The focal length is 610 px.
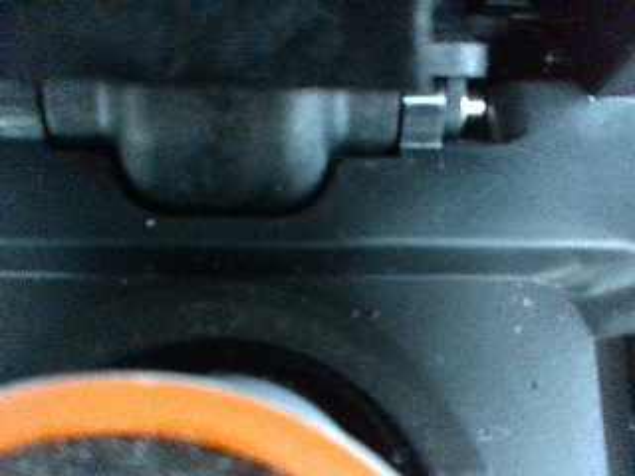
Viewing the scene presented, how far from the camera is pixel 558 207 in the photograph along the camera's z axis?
0.221 ft

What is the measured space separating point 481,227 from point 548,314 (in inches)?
0.63

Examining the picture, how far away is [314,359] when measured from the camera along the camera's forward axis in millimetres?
63

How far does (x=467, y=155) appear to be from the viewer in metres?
0.068

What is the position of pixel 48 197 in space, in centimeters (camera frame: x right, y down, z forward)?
(-2.9, -0.4, 6.4)

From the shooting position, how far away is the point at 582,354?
7.3 cm

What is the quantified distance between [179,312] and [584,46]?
0.056 meters

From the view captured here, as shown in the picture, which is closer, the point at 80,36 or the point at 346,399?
the point at 80,36

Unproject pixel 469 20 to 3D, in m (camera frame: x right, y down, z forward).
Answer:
(0.018, -0.028, 0.078)

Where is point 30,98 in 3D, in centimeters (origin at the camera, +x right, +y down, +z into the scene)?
(-3.1, -1.4, 6.4)

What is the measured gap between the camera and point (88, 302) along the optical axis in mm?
71

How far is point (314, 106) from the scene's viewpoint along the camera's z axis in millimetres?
63

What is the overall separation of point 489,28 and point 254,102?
37 mm

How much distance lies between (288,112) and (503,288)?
0.110 feet

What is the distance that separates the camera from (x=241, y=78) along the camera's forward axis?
38 millimetres

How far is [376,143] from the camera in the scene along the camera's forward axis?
6.8 cm

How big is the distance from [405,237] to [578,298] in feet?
0.080

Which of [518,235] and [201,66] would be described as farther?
[518,235]

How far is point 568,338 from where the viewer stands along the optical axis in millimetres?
73
